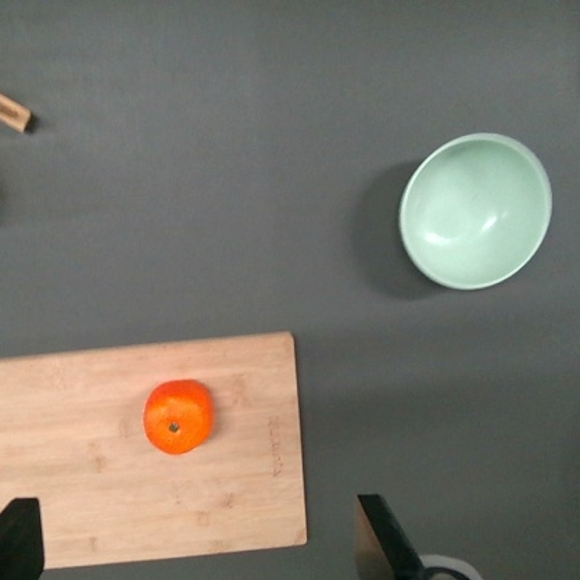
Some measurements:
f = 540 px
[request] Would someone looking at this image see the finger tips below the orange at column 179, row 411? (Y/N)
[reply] Y
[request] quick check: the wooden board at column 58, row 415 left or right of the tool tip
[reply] Left
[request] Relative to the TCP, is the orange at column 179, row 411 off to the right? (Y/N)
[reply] N
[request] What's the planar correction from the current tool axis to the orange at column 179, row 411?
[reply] 41 millimeters to the left, then 44 millimeters down
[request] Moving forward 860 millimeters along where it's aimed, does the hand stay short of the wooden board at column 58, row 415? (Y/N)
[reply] N
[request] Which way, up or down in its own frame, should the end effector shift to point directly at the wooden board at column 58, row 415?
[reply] Down
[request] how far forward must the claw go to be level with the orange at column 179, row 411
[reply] 329 millimeters
